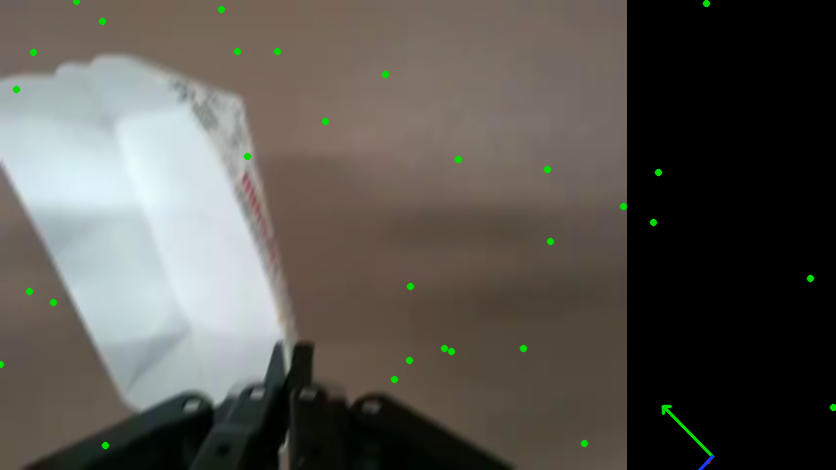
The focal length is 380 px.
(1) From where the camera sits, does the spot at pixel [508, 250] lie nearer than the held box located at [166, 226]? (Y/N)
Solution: N
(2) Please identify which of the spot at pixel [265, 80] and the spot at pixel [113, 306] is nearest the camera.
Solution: spot at pixel [113, 306]
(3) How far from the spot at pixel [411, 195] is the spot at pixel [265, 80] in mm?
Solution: 125
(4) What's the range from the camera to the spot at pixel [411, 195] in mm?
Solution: 268
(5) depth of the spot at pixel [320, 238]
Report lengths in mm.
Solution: 265
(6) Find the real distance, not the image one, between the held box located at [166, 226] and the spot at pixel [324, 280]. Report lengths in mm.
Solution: 121
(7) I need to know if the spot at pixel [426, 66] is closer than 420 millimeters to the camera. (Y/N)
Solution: Y
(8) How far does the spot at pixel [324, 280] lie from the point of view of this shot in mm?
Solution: 270
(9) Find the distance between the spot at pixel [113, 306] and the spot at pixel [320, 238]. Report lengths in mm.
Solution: 134
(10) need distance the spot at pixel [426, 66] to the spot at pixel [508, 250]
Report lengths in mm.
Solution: 146
